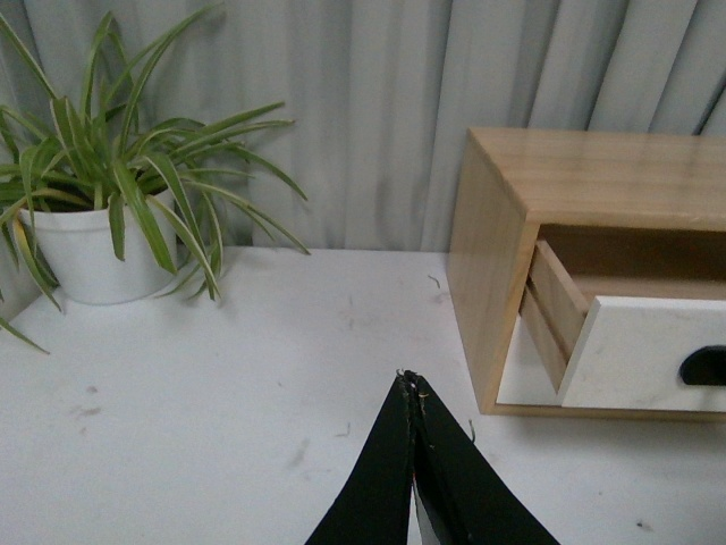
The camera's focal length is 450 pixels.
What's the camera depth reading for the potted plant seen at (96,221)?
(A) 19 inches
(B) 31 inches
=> (A) 19 inches
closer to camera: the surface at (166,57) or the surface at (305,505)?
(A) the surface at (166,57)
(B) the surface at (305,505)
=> (B) the surface at (305,505)
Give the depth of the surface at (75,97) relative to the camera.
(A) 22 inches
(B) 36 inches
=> (A) 22 inches
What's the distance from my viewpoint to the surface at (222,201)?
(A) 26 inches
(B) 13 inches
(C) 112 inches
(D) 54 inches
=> (A) 26 inches
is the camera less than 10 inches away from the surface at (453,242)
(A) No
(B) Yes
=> (A) No
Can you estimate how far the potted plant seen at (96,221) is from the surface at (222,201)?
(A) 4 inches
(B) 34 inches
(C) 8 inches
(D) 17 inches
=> (C) 8 inches
